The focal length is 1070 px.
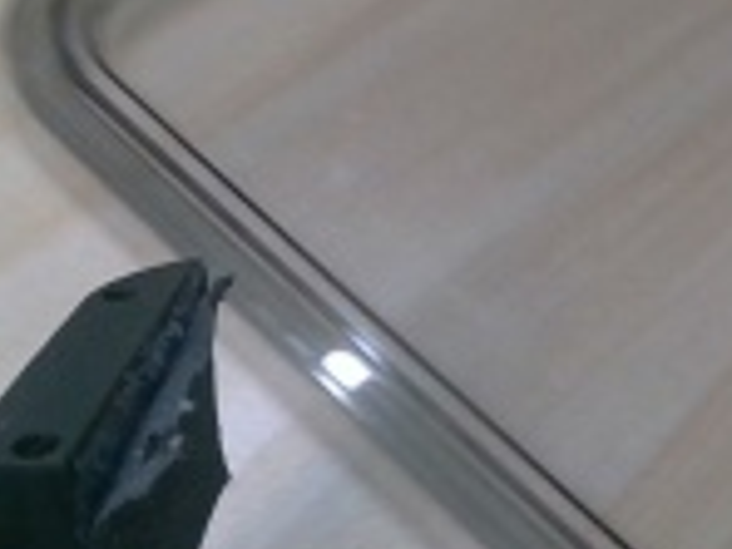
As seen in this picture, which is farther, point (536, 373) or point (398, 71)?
point (398, 71)

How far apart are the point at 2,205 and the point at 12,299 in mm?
16

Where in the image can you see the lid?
(551, 170)

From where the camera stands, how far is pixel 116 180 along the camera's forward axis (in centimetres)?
16.4

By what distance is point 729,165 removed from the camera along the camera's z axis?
18.5 cm

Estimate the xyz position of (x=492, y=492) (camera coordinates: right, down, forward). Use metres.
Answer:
(0.018, 0.030, 0.148)

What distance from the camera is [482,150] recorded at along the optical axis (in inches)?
7.00

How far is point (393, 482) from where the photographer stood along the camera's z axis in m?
0.147

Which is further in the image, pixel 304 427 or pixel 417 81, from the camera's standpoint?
pixel 417 81

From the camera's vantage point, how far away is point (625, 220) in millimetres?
175

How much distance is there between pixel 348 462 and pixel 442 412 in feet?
0.051

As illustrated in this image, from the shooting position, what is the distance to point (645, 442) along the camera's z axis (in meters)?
0.155

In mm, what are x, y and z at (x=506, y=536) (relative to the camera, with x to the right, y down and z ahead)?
(19, 36, 145)

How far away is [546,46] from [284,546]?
102mm

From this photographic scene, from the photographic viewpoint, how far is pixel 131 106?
171 millimetres

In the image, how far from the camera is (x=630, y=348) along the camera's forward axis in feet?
0.534

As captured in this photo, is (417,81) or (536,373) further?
(417,81)
